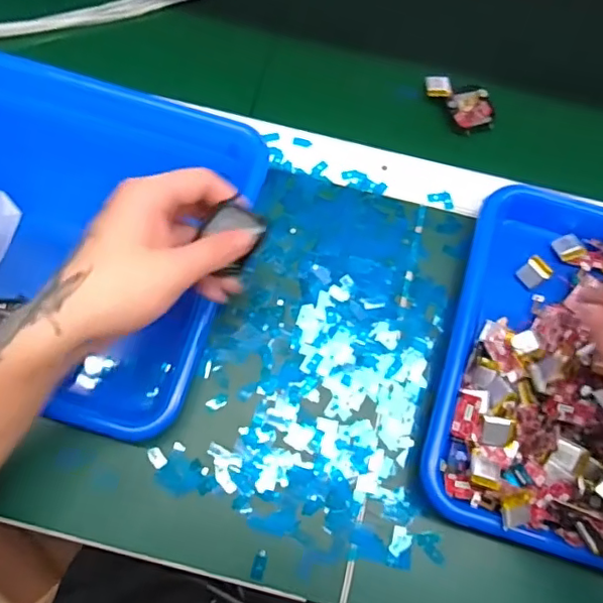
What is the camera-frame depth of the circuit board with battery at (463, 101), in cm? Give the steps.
Opposite edges: (425, 92), (495, 114)
True size across the line of sight ≈ 6.3 cm
Apparent size = √((495 − 425)² + (114 − 92)²) = 73 px
Focal length ≈ 560 px
Depth = focal length × true size / apparent size = 560 × 6.3 / 73 = 48.3 cm
